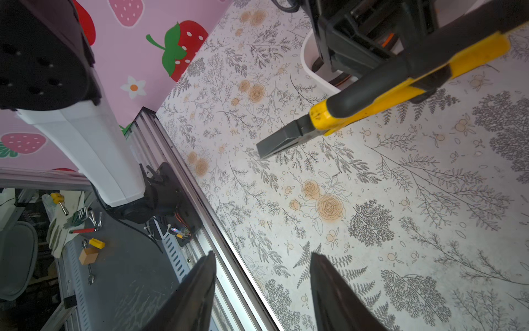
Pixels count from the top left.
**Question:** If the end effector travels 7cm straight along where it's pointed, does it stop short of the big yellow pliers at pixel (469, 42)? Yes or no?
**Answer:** no

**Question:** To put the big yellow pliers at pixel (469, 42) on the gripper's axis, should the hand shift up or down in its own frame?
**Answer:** up

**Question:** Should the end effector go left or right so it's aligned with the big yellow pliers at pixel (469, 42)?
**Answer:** right

